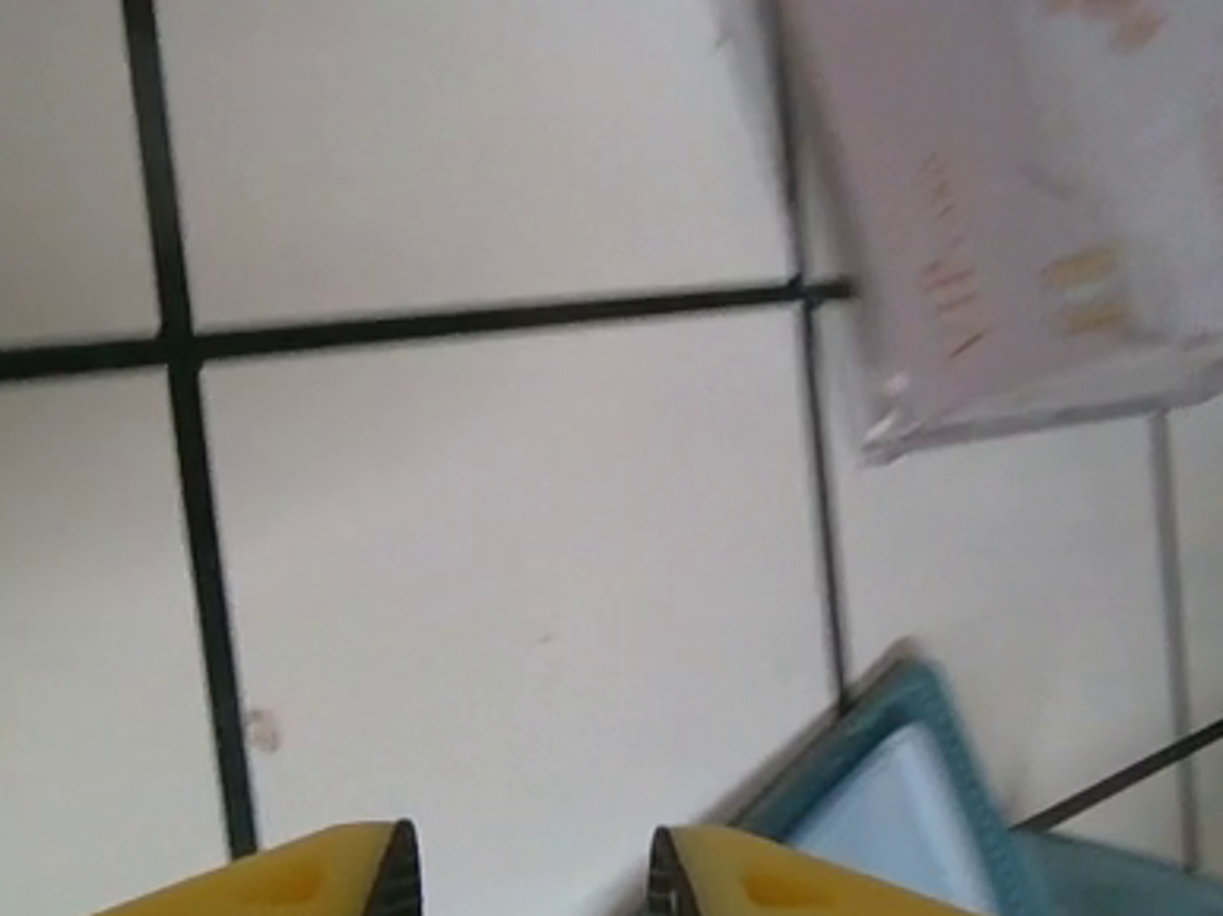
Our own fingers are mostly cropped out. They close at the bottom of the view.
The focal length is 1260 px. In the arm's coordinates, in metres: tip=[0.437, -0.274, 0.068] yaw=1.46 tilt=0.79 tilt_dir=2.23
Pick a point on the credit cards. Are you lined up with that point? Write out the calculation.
Credit cards: at (1066, 39)
Going straight down, the gripper lands at: (228, 752)
Gap right in the picture ≈ 0.097 m
Gap up in the picture ≈ 0.089 m
Picture right, in the arm's axes = (cos(yaw), sin(yaw)) = (cos(1.46), sin(1.46)) = (0.111, 0.994)
Picture up, in the arm's axes = (-sin(yaw), cos(yaw)) = (-0.994, 0.111)
Move = gap right × picture right + gap up × picture up = 0.097 × (0.111, 0.994) + 0.089 × (-0.994, 0.111) = (-0.078, 0.106) m
Goal = tip + move = (0.437, -0.274) + (-0.078, 0.106) = (0.359, -0.168) m
Distance to move = √((-0.078)² + 0.106²) = 0.132 m
Lined up (within 0.02 m)? 0.132 ≥ 0.02, so no
